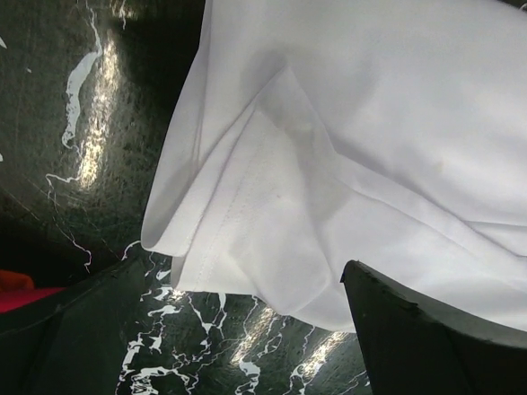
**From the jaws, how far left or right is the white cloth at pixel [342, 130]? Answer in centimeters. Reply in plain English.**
To line the gripper up with the white cloth at pixel [342, 130], it needs to move 5.0 centimeters to the right.

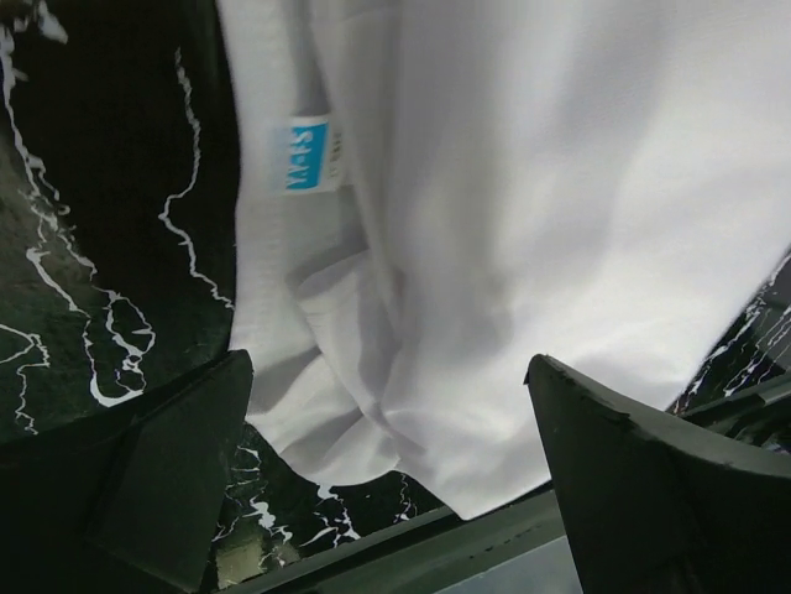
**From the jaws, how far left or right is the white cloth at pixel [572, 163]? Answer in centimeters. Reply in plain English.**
To line the gripper up with the white cloth at pixel [572, 163], it needs to move 4.7 centimeters to the right.

